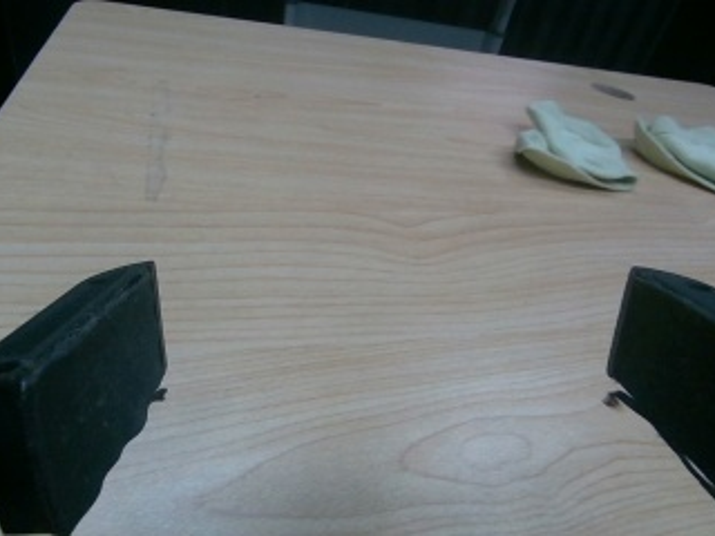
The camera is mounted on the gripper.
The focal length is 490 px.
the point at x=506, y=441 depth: 15.6 centimetres.
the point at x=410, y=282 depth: 20.9 centimetres.
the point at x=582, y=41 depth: 161.6 centimetres.
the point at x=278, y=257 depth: 20.5 centimetres.
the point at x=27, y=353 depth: 5.7 centimetres.
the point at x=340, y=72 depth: 41.8 centimetres.
